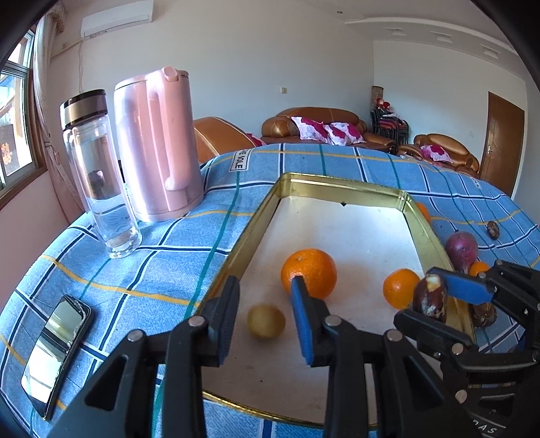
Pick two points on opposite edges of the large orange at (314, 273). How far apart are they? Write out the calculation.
Real size ≈ 4.6 cm
Opposite edges: (282, 266), (337, 278)
Size in the image = √((337 − 282)² + (278 − 266)²) = 56 px
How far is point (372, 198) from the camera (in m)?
0.277
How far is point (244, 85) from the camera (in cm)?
210.0
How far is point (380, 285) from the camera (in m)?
0.176
